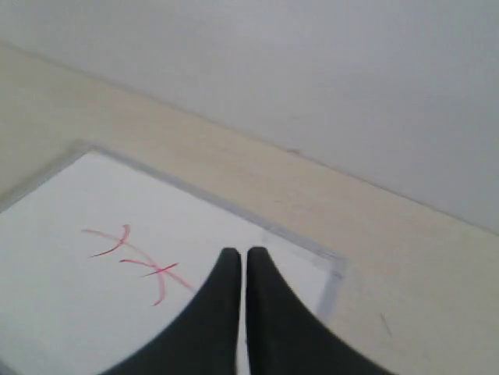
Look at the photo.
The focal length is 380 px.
If the end effector travels 9cm straight along where it's pointed, does it stop short of the whiteboard near 62,297? Answer yes or no.

Yes.

If I want the jaws centered on the whiteboard near 62,297 vertically in the wrist view, how far up or down do I go? Answer in cm. No need to be exact. Digits only. Use signs: + is down.

19

distance left right from fingers to the whiteboard near 62,297? Answer in cm. No need to be exact. Digits only. Use signs: + is right.

-19

